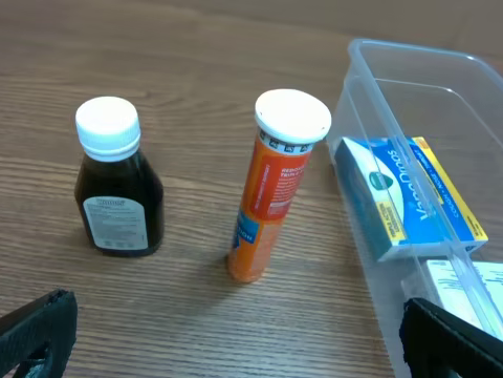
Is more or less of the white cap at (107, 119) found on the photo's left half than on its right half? more
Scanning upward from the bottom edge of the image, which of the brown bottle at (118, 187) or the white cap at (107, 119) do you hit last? the white cap
